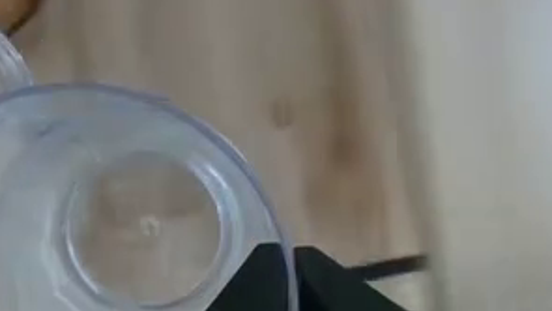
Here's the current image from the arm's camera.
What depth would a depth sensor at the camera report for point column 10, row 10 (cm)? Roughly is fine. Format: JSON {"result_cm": 25}
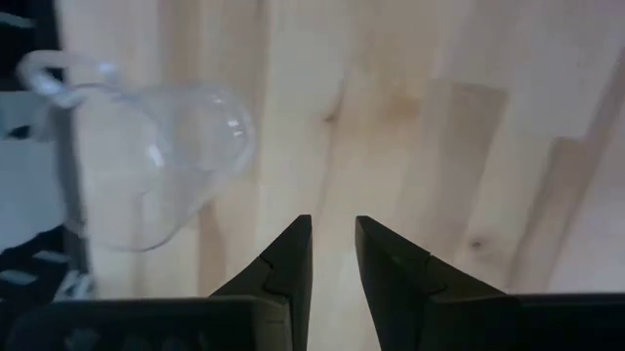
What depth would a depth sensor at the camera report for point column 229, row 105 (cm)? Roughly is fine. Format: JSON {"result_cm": 20}
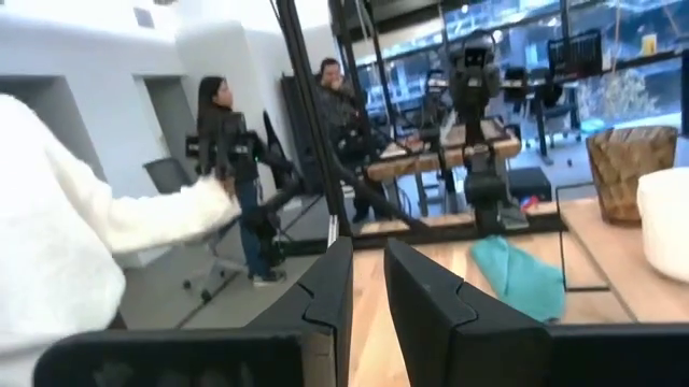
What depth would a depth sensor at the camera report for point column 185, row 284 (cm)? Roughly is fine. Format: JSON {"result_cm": 319}
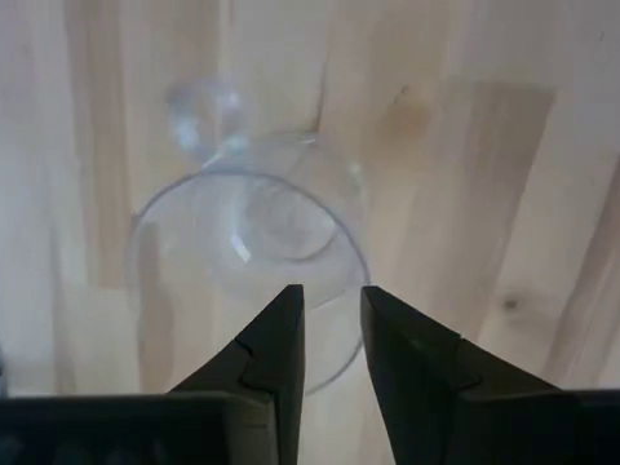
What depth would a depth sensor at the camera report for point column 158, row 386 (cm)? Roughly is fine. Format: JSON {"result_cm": 25}
